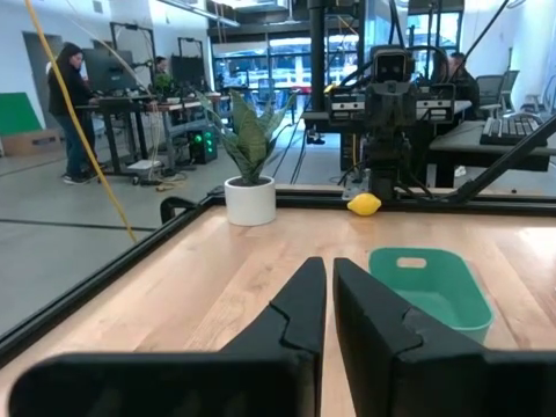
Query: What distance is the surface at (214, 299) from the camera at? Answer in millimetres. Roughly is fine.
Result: 463
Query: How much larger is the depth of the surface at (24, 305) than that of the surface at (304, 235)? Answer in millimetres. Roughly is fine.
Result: 1379
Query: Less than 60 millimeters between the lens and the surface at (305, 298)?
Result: No.
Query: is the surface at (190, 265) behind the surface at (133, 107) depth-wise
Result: No.
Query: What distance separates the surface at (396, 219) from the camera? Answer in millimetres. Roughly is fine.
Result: 684
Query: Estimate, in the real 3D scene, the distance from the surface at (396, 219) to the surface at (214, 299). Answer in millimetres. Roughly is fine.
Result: 381
